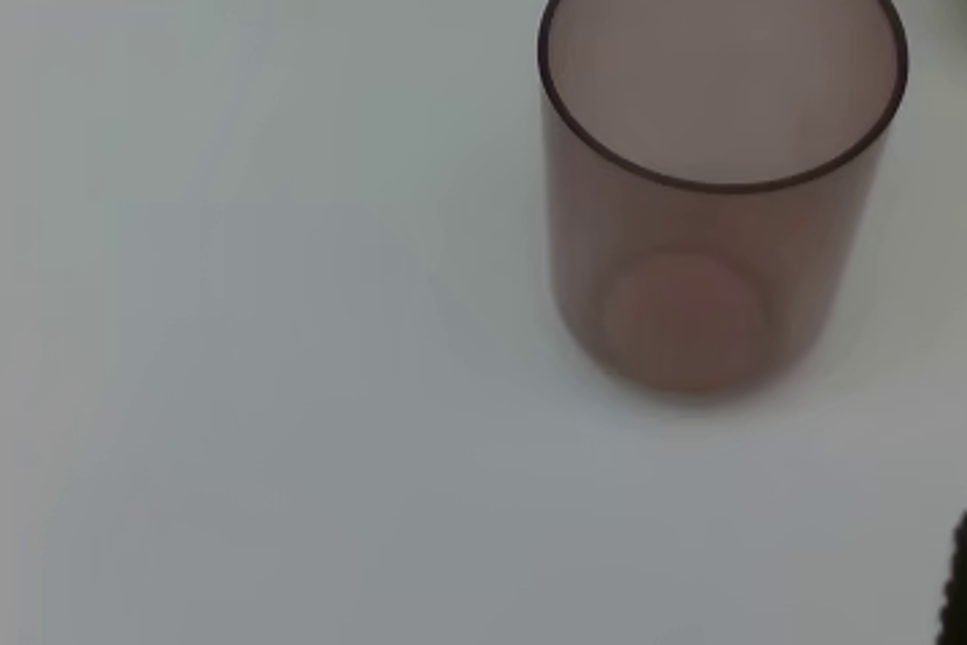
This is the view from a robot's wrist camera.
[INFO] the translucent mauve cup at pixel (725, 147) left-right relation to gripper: Right.
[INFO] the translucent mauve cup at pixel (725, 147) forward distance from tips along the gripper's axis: 211 mm.
